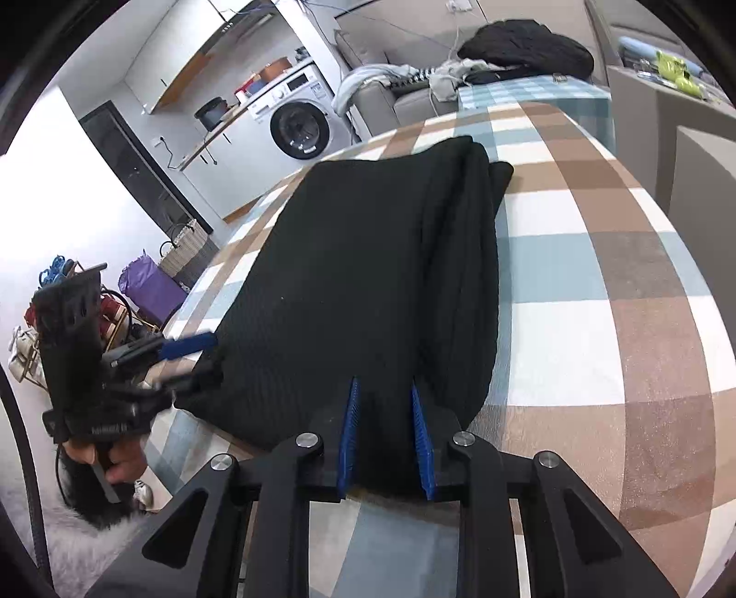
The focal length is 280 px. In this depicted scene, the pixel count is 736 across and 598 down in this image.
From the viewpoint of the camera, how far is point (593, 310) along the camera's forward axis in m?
0.135

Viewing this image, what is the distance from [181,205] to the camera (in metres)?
2.278

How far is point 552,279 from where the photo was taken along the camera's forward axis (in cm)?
15.9

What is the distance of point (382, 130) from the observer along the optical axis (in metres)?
1.466

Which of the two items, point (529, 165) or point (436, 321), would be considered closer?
point (436, 321)

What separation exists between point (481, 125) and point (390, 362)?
43.6 centimetres

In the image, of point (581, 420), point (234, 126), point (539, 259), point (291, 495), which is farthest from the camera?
point (234, 126)

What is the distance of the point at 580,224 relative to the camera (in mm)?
174

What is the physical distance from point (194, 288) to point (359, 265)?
457 mm

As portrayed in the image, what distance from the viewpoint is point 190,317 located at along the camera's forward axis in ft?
1.301

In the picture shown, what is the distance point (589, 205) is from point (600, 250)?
0.189 feet

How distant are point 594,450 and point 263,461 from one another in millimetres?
143

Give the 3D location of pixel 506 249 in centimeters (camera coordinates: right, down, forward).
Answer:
(9.5, -4.9, 19.2)

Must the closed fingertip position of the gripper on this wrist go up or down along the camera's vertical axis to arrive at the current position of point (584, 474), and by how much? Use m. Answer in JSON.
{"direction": "down", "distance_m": 0.039}

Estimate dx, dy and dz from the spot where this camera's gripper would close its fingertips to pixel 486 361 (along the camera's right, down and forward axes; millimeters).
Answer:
(55, -12, 11)

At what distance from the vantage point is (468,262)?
0.165 meters

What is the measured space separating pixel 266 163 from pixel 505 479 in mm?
2591

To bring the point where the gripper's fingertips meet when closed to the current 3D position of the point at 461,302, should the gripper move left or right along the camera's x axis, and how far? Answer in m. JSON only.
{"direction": "right", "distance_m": 0.044}

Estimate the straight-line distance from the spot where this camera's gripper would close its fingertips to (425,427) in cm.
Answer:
4.6

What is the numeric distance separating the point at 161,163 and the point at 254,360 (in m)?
3.199

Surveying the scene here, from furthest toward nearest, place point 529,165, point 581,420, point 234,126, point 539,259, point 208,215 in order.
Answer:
1. point 208,215
2. point 234,126
3. point 529,165
4. point 539,259
5. point 581,420

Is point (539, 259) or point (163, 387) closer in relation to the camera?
point (163, 387)

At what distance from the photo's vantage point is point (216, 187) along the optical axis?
229.0cm

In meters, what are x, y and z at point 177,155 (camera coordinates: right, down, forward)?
(-2.136, -1.685, 2.013)

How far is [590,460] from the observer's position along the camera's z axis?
0.093 meters

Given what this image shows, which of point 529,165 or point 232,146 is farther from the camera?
point 232,146

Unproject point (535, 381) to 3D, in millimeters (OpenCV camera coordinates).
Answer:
(83, 36, 131)
